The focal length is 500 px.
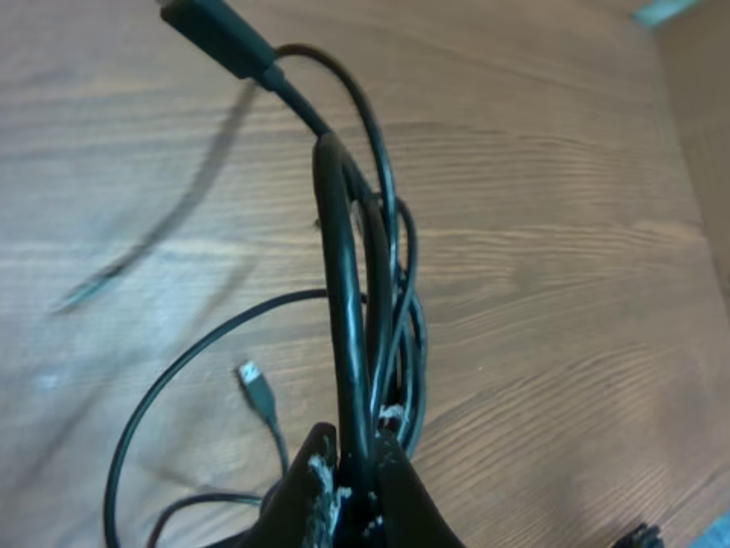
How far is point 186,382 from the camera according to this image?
1.092 feet

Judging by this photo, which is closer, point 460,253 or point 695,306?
point 460,253

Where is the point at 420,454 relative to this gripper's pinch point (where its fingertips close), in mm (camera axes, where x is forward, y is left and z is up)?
(334, -50, -123)

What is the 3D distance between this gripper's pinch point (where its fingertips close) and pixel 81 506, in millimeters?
272

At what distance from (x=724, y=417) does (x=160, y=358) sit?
0.835 metres

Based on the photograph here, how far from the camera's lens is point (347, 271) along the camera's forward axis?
0.089 meters

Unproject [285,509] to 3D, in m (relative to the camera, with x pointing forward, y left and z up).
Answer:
(0.062, 0.010, -0.030)

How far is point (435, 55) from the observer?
1.799ft

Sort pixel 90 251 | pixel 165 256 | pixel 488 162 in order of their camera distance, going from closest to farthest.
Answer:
pixel 90 251 → pixel 165 256 → pixel 488 162

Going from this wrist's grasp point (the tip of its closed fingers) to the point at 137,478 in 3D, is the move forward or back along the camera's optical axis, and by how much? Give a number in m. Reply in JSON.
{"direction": "forward", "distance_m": 0.209}

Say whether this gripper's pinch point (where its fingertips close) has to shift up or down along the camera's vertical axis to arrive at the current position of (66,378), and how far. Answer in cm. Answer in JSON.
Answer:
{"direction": "down", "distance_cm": 2.9}

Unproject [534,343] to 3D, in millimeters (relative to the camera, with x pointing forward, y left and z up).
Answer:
(543, -186, -76)

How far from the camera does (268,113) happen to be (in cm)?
41.2

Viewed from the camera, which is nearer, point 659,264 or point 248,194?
point 248,194

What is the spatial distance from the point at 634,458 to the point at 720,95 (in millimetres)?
637

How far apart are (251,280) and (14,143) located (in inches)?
6.81

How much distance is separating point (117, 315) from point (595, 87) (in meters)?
0.733

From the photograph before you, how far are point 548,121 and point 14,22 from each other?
1.891ft

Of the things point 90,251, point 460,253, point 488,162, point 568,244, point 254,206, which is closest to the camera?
point 90,251

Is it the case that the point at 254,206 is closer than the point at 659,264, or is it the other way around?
the point at 254,206

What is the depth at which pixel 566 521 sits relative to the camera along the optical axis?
51.5 cm

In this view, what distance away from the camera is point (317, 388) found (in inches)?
15.19

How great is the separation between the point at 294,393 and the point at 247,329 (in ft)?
0.199

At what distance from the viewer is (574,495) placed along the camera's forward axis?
531 mm

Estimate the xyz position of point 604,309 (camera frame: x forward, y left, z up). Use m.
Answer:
(0.633, -0.307, -0.046)

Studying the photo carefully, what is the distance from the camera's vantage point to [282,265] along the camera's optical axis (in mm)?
391

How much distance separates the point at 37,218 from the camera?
30.3cm
